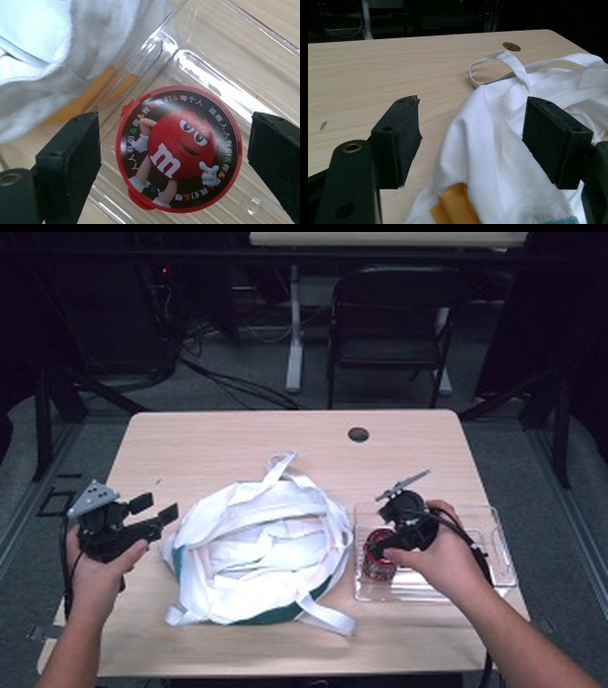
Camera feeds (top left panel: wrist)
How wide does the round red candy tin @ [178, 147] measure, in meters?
0.060 m

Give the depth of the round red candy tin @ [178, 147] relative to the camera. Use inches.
4.8 in

